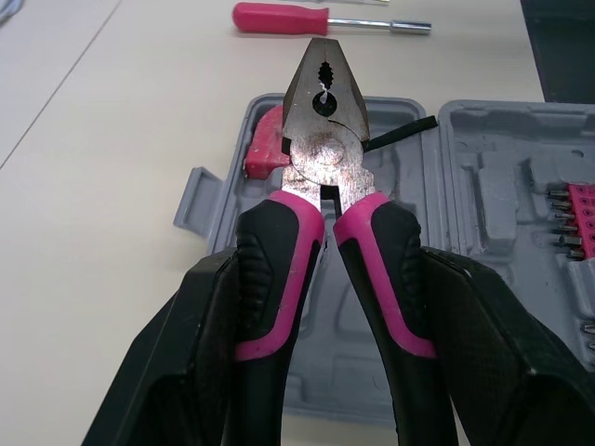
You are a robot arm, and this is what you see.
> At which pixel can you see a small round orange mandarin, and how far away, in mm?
I'd need a view that shows the small round orange mandarin, and this one doesn't.
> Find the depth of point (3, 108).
311 mm
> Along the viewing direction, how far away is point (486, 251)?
198 mm
